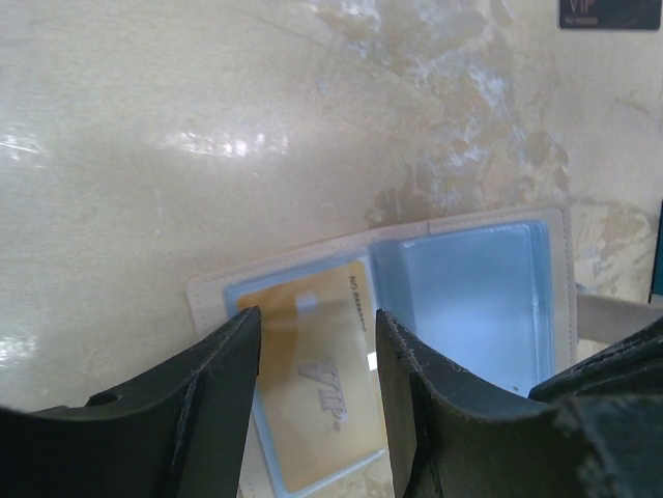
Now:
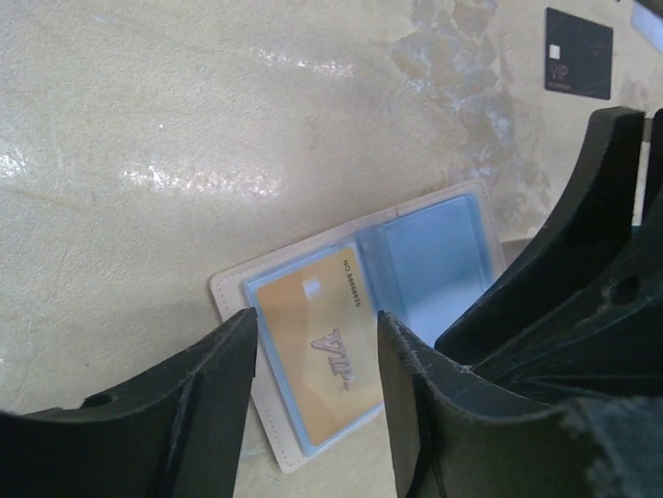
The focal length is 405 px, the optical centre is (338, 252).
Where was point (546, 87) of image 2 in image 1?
[561, 25]
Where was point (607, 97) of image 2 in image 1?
[655, 26]
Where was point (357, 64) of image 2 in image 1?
[263, 31]
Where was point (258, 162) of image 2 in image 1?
[123, 192]
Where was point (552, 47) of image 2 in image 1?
out of view
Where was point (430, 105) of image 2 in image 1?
[383, 75]
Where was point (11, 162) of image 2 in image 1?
out of view
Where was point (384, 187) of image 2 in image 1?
[321, 197]
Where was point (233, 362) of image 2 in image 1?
on the gripper
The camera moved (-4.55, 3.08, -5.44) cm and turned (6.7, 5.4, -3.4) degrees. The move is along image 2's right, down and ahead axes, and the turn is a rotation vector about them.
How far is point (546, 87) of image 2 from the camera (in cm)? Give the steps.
Same point in image 1: (561, 25)
Lens distortion: small
With the camera's turn undone = (561, 25) rotated by (-6.7, -5.4, 3.4) degrees = (514, 103)
Disparity in x = 514 − 546 = -32 px
Pixels from centre = 514 − 338 = 176 px
Depth = (focal length × move right − pixels from centre × move ahead) ÷ disparity = (405 × (-4.55) − 176 × (-5.44)) ÷ (-32) = (-1842.75 − (-957.44)) ÷ (-32) = -885.31 ÷ (-32) = 27.7 cm
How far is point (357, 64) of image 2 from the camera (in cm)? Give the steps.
Same point in image 1: (263, 31)
Lens distortion: small
With the camera's turn undone = (263, 31) rotated by (-6.7, -5.4, 3.4) degrees = (240, 80)
Disparity in x = 240 − 357 = -117 px
Pixels from centre = 240 − 338 = -98 px
Depth = (focal length × move right − pixels from centre × move ahead) ÷ disparity = (405 × (-4.55) − (-98) × (-5.44)) ÷ (-117) = (-1842.75 − 533.12) ÷ (-117) = -2375.87 ÷ (-117) = 20.3 cm
